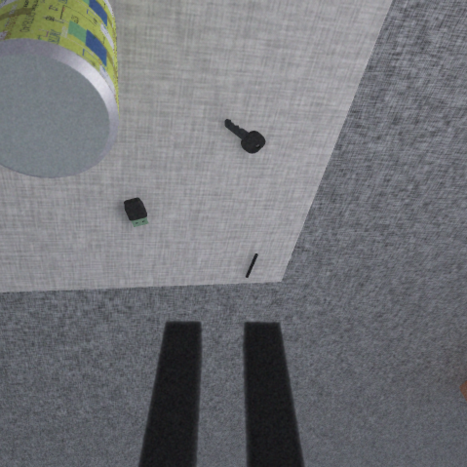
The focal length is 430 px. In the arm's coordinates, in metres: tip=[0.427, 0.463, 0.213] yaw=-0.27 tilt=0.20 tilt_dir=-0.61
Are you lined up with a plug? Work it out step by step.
Plug: at (136, 212)
Spot straight below the gripper: (154, 17)
Offset right in the picture ≈ -0.034 m
Offset up in the picture ≈ -0.156 m
Picture right, in the arm's axes = (cos(yaw), sin(yaw)) = (cos(-0.27), sin(-0.27)) = (0.964, -0.267)
Picture up, in the arm's axes = (-sin(yaw), cos(yaw)) = (0.267, 0.964)
Move = offset right × picture right + offset up × picture up = -0.034 × (0.964, -0.267) + (-0.156) × (0.267, 0.964) = (-0.074, -0.141) m
Goal = tip + move = (0.427, 0.463) + (-0.074, -0.141) = (0.353, 0.322) m
Length of the move = √((-0.074)² + (-0.141)²) = 0.159 m
Lined up (within 0.02 m)? 0.159 ≥ 0.02, so no
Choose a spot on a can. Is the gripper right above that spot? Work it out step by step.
Can: at (43, 87)
Spot straight below the gripper: (154, 17)
Offset right in the picture ≈ -0.052 m
Offset up in the picture ≈ 0.017 m (measured in the arm's xy plane; from this camera angle, the point appears below the landing spot)
Picture right, in the arm's axes = (cos(yaw), sin(yaw)) = (cos(-0.27), sin(-0.27)) = (0.964, -0.267)
Picture up, in the arm's axes = (-sin(yaw), cos(yaw)) = (0.267, 0.964)
Move = offset right × picture right + offset up × picture up = -0.052 × (0.964, -0.267) + 0.017 × (0.267, 0.964) = (-0.046, 0.030) m
Goal = tip + move = (0.427, 0.463) + (-0.046, 0.030) = (0.381, 0.493) m
Length of the move = √((-0.046)² + 0.030²) = 0.055 m
Lined up (within 0.02 m)? 0.055 ≥ 0.02, so no
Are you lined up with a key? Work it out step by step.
Key: at (247, 137)
Spot straight below the gripper: (154, 17)
Offset right in the picture ≈ 0.064 m
Offset up in the picture ≈ -0.094 m
Picture right, in the arm's axes = (cos(yaw), sin(yaw)) = (cos(-0.27), sin(-0.27)) = (0.964, -0.267)
Picture up, in the arm's axes = (-sin(yaw), cos(yaw)) = (0.267, 0.964)
Move = offset right × picture right + offset up × picture up = 0.064 × (0.964, -0.267) + (-0.094) × (0.267, 0.964) = (0.037, -0.108) m
Goal = tip + move = (0.427, 0.463) + (0.037, -0.108) = (0.464, 0.355) m
Length of the move = √(0.037² + (-0.108)²) = 0.114 m
Lined up (within 0.02 m)? 0.114 ≥ 0.02, so no
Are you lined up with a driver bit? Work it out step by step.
Driver bit: at (252, 265)
Spot straight below the gripper: (154, 17)
Offset right in the picture ≈ 0.076 m
Offset up in the picture ≈ -0.254 m
Picture right, in the arm's axes = (cos(yaw), sin(yaw)) = (cos(-0.27), sin(-0.27)) = (0.964, -0.267)
Picture up, in the arm's axes = (-sin(yaw), cos(yaw)) = (0.267, 0.964)
Move = offset right × picture right + offset up × picture up = 0.076 × (0.964, -0.267) + (-0.254) × (0.267, 0.964) = (0.005, -0.265) m
Goal = tip + move = (0.427, 0.463) + (0.005, -0.265) = (0.432, 0.198) m
Length of the move = √(0.005² + (-0.265)²) = 0.265 m
Lined up (within 0.02 m)? 0.265 ≥ 0.02, so no
